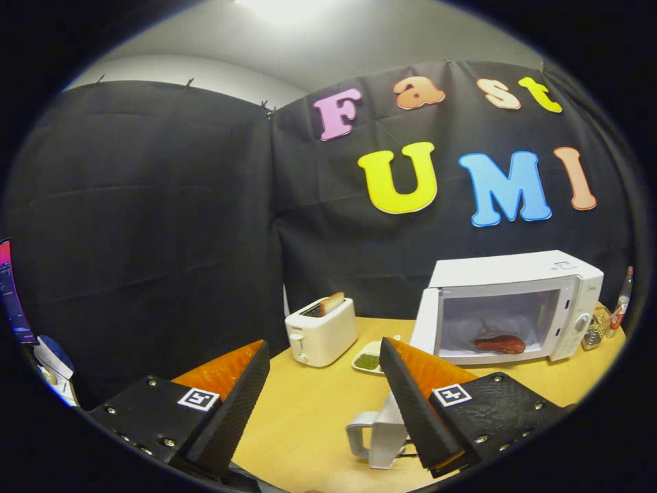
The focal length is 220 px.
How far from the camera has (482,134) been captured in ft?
1.98

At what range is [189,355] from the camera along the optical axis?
601 mm

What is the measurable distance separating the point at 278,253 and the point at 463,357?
2.812 feet

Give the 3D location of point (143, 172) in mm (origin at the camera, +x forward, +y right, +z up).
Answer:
(525, -625, 301)

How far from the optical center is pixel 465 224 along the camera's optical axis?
69.8 centimetres

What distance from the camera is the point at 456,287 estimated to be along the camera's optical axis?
355 mm

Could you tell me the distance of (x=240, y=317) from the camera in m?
0.79

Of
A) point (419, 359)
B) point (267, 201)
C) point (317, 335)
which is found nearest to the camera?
point (419, 359)

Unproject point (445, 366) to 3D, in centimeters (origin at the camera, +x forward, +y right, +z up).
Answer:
(9.2, 6.4, -7.3)

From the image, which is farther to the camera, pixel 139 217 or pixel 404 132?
pixel 404 132

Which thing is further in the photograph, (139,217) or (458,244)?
(458,244)

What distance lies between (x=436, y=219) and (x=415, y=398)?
0.79 meters

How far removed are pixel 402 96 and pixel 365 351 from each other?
1142mm

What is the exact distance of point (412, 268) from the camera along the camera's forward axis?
79.6cm

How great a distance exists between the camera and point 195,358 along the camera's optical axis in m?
0.61

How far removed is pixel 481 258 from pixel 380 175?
0.53 meters

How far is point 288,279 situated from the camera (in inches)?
40.16

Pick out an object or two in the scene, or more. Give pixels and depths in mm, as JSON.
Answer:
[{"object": "microwave", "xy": [513, 305], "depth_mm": 414}, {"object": "worktop", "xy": [304, 418], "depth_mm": 315}]
